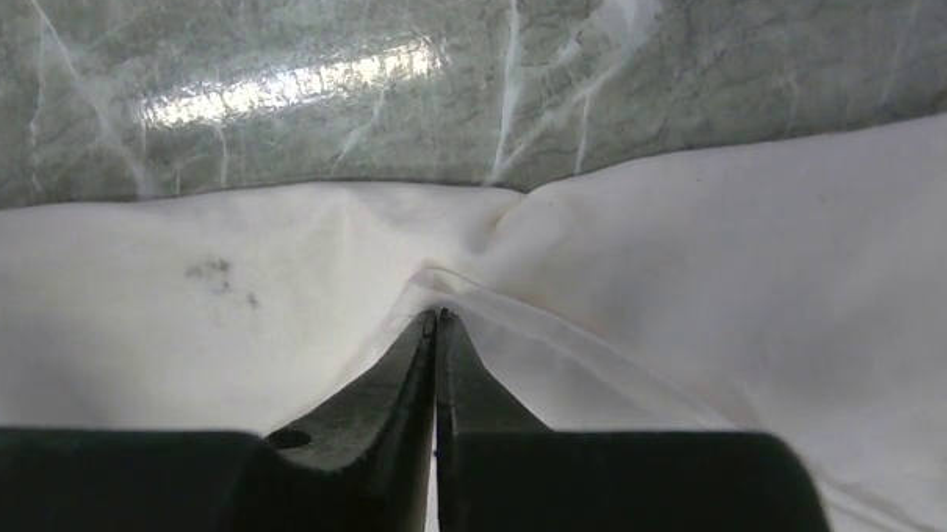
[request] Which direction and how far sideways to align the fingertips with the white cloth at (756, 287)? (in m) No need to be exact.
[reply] 0.08 meters to the right
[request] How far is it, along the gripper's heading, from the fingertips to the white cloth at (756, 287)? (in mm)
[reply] 6 millimeters
